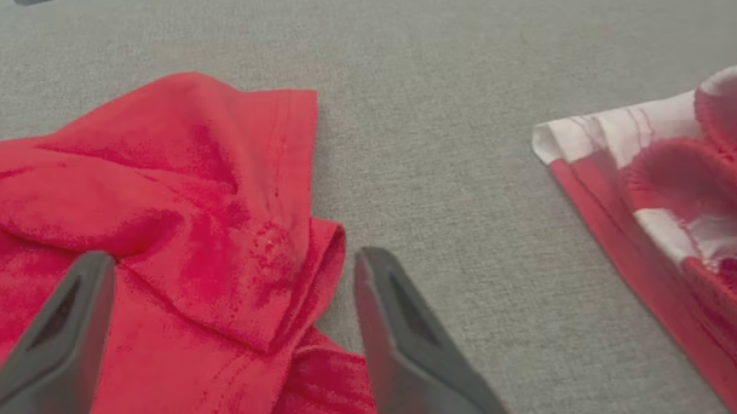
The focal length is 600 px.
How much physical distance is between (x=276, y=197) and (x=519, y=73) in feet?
0.47

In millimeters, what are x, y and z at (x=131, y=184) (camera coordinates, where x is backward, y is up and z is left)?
(-190, 8, 79)

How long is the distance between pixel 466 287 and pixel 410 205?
0.04m

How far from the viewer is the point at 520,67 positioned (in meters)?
0.29

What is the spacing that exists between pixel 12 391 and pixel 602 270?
19.3 centimetres

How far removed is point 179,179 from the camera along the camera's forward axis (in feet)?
0.65

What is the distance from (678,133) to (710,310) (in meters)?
0.07

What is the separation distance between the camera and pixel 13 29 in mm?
352

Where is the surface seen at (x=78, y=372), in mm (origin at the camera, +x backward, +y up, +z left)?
(-76, -23, 40)

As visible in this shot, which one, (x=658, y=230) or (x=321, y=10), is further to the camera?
(x=321, y=10)

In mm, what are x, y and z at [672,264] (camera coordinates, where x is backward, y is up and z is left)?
(-208, -18, -92)

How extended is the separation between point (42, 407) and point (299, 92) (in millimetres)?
198

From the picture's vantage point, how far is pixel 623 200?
0.22 m

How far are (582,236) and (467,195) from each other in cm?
4.1

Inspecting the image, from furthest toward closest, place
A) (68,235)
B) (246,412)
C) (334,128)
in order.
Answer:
1. (334,128)
2. (68,235)
3. (246,412)

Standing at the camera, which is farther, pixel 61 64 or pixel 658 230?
pixel 61 64

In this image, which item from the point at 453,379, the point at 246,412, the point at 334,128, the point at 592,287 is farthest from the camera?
the point at 334,128

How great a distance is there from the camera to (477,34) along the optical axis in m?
0.31

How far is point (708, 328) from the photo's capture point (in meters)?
0.20

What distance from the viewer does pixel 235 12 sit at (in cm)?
34.0

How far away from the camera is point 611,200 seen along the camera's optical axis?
232 millimetres

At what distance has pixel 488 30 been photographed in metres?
0.31

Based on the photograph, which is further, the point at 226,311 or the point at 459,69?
the point at 459,69
